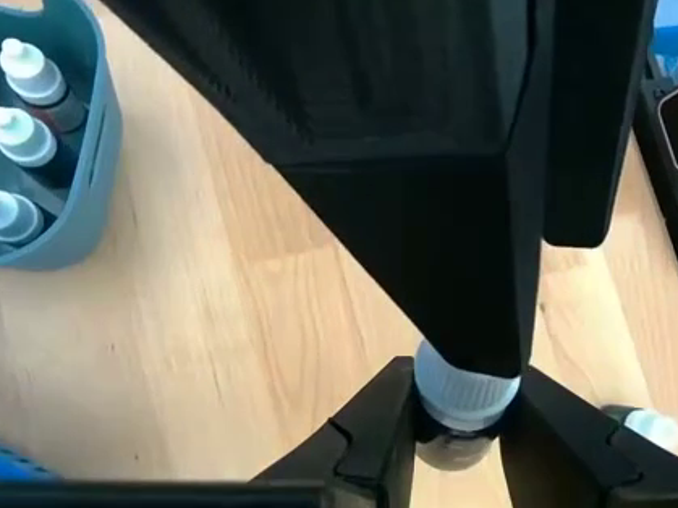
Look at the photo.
If the small white-capped bottle at (36, 80) were slid sideways to the farther side edge of the photo, which edge would it reach, left or right? right
Which way should the gripper drift, right or left, to steer clear of the small white-capped bottle at (36, 80)? right
